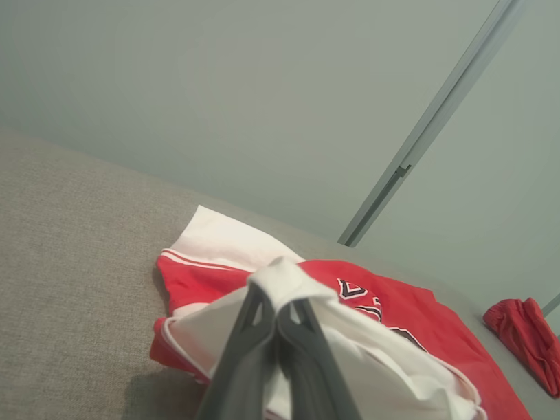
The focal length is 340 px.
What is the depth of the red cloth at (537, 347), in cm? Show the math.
Actual size ≈ 6.0 cm
Endpoints: (521, 362), (553, 333)
Apparent size = √((553 − 521)² + (362 − 333)²) = 43 px
Distance = focal length × actual size / apparent size = 340 × 6.0 / 43 = 47.4 cm
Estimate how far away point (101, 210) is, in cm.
28.4
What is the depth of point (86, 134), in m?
0.625
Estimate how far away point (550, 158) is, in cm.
88.5
